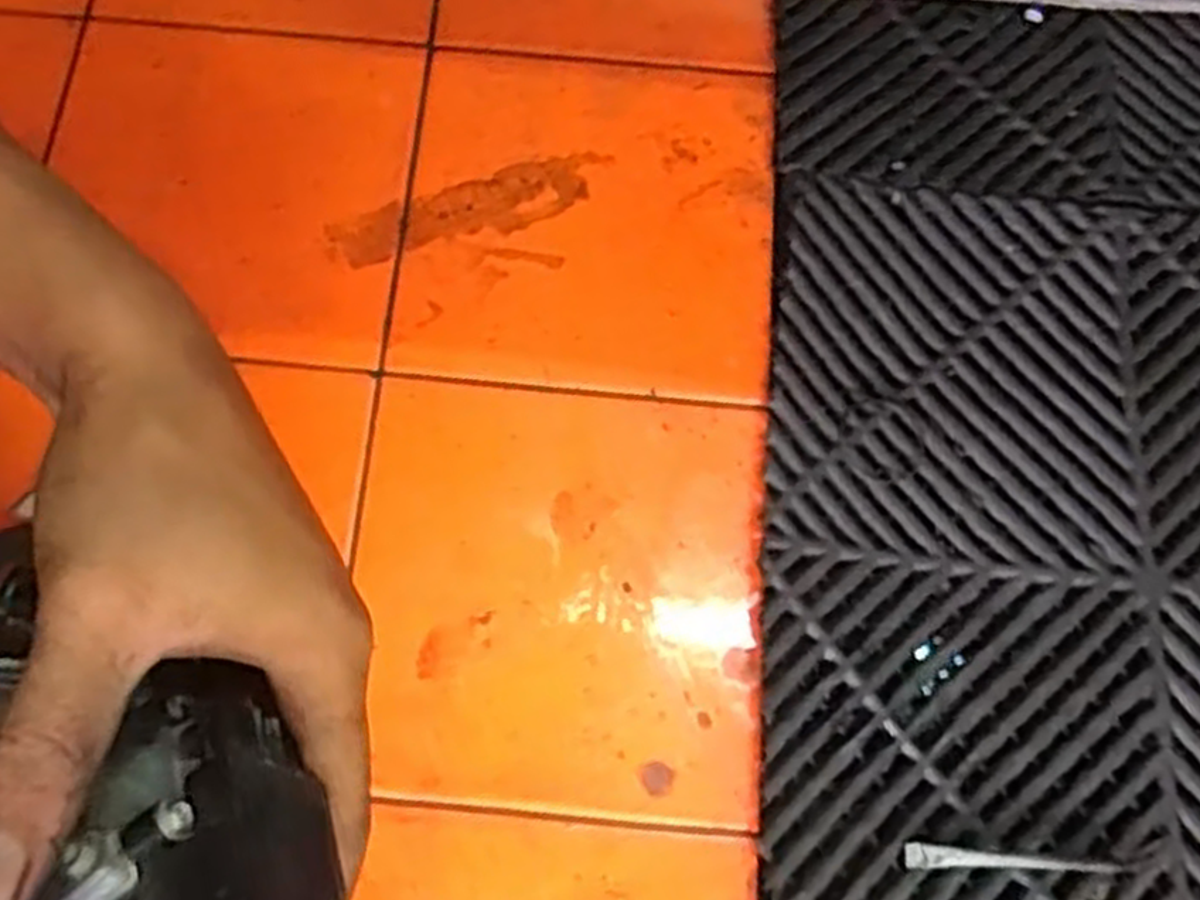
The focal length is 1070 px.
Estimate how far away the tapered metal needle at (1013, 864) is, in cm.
47.0
